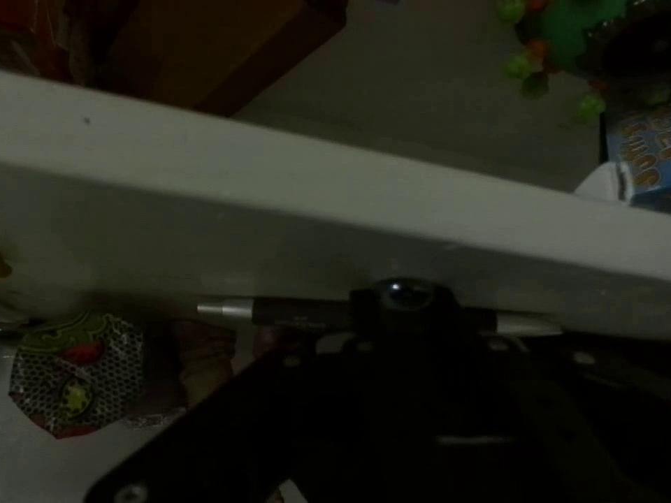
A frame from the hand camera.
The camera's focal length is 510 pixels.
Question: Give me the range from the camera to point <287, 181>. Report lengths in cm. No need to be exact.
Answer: 12

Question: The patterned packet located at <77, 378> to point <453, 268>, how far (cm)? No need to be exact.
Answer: 14

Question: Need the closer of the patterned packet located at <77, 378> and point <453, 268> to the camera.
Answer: point <453, 268>

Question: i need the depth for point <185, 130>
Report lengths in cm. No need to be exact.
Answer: 11

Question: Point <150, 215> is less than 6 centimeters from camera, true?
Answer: No.

